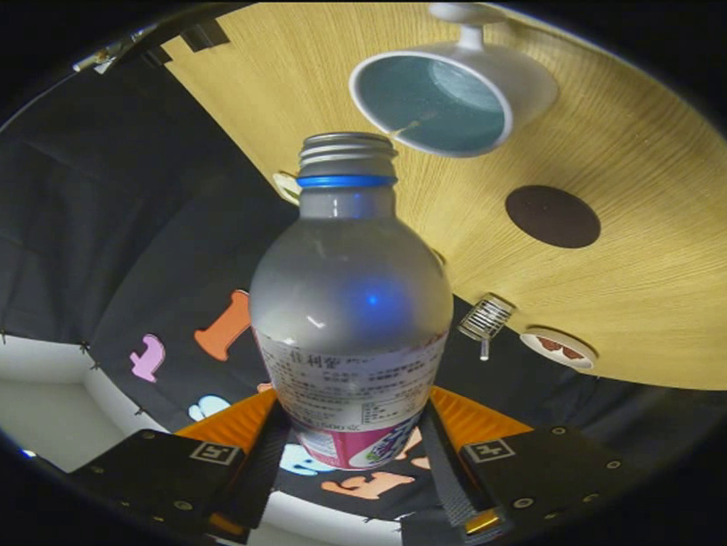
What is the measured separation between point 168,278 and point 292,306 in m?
0.732

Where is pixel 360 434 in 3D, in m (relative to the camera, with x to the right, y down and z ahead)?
(0.000, 0.068, 0.092)

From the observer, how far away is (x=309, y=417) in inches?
3.59

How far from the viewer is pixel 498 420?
0.090m

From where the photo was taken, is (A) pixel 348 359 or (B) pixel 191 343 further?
(B) pixel 191 343

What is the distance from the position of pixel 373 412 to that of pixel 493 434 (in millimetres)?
46

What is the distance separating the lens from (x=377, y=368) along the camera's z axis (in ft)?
0.251

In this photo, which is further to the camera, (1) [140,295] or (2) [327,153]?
(1) [140,295]

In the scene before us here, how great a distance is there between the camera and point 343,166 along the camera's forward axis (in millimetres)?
75

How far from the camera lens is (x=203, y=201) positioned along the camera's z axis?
65.5 cm

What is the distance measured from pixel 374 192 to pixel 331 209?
0.013 metres

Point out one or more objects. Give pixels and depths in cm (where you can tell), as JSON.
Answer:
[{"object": "small silver ribbed cap", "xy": [486, 318]}, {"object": "wooden table", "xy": [657, 293]}, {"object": "silver bottle", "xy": [350, 302], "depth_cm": 7.2}, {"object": "white cup", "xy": [453, 97]}, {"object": "black booth wall", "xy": [105, 222]}, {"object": "dark round coaster", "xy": [552, 216]}]

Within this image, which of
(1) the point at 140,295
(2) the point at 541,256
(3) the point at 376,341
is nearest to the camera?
(3) the point at 376,341

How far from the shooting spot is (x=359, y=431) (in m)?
0.091

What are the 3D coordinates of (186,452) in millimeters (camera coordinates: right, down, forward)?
(-52, 61, 59)

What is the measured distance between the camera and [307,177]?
78 mm

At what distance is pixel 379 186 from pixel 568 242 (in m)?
0.227

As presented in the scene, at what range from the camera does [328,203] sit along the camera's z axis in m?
0.079
